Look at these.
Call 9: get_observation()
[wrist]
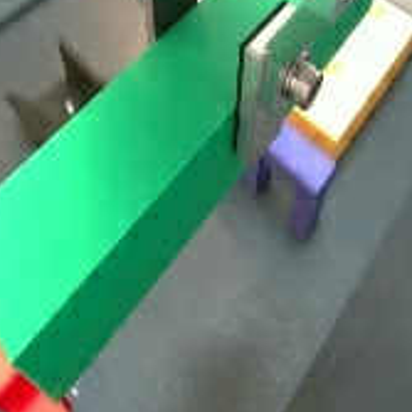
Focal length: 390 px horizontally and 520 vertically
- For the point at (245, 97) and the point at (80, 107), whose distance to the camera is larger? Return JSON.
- {"result": "point at (80, 107)"}
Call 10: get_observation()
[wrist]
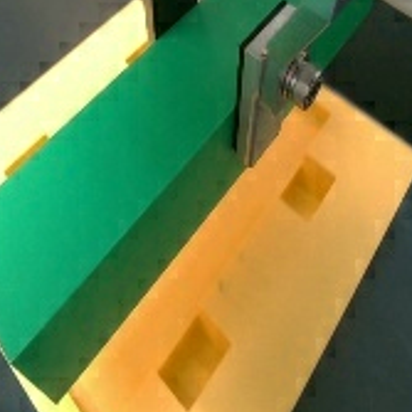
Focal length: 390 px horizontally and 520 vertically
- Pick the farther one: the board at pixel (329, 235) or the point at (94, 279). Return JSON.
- {"result": "board at pixel (329, 235)"}
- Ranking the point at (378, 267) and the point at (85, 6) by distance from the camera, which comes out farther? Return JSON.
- {"result": "point at (85, 6)"}
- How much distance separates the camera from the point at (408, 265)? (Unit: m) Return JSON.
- {"result_m": 0.275}
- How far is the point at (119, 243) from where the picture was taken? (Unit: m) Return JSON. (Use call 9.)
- {"result_m": 0.100}
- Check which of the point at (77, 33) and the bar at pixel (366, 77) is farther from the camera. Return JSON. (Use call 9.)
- {"result": "point at (77, 33)"}
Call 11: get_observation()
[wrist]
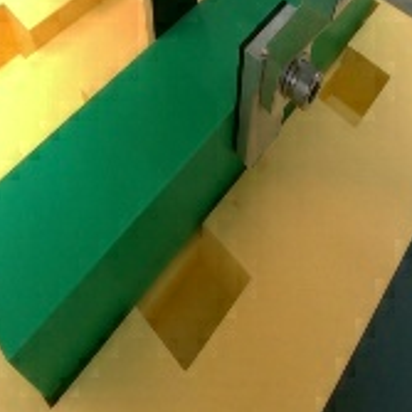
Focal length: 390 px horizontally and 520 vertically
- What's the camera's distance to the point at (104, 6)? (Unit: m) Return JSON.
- {"result_m": 0.200}
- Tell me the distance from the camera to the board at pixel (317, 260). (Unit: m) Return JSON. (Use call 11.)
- {"result_m": 0.137}
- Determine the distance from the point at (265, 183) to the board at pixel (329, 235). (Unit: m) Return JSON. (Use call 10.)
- {"result_m": 0.048}
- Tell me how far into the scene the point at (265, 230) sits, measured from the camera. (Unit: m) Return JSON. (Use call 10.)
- {"result_m": 0.221}
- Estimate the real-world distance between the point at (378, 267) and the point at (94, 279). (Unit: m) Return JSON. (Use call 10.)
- {"result_m": 0.228}
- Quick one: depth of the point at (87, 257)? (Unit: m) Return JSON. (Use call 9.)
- {"result_m": 0.096}
